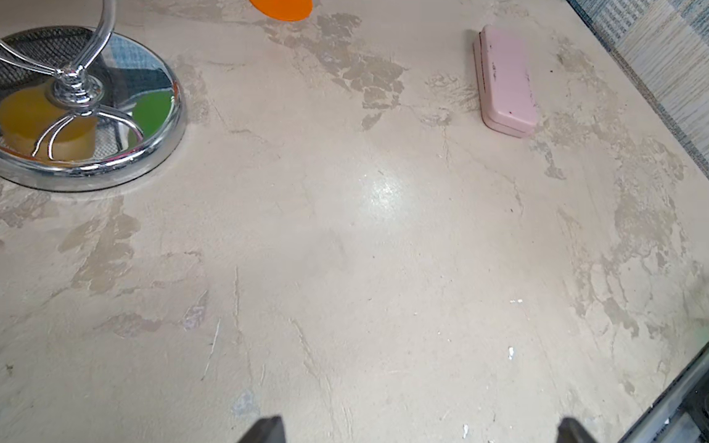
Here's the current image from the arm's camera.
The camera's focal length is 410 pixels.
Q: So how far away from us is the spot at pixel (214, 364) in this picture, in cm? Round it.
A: 31 cm
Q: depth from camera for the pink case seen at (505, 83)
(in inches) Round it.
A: 20 in
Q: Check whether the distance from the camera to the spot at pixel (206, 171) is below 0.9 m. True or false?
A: true
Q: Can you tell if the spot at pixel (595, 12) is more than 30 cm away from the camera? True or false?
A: true
